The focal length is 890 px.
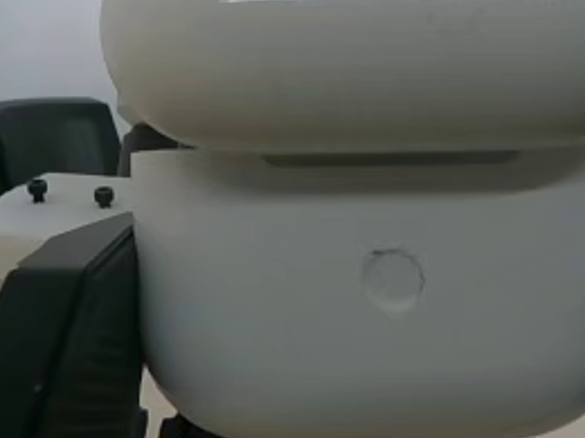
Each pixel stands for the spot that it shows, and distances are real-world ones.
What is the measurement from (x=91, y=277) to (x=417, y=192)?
3.1cm

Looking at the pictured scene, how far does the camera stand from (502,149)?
0.080 m

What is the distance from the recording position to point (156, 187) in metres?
0.088

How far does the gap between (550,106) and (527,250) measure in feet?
0.050

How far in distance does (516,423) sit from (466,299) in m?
0.014

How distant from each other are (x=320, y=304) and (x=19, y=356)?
29 mm

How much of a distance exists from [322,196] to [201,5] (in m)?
0.022

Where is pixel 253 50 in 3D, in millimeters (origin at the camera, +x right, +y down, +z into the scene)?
(-3, -14, 73)

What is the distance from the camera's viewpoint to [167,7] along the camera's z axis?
7.4cm

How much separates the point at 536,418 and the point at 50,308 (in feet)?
0.153

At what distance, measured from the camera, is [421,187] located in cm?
8.4

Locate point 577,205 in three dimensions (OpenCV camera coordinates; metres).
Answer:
(0.027, -0.001, 0.083)

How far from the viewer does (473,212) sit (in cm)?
8.3

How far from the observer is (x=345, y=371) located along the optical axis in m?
0.086

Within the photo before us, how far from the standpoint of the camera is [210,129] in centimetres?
7.8

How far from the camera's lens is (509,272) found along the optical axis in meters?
0.083

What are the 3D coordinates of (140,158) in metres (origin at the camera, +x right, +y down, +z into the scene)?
(-0.015, -0.006, 0.090)

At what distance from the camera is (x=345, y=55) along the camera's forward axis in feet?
0.239
